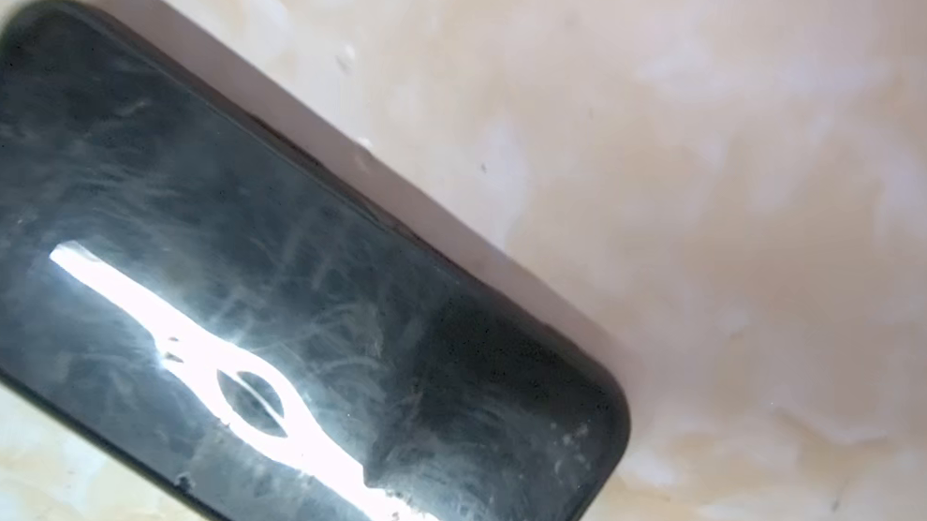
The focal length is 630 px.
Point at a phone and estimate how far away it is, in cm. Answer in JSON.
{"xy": [144, 261], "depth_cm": 13.3}
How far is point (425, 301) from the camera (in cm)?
13.3
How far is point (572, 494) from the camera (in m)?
0.14
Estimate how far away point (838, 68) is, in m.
0.13
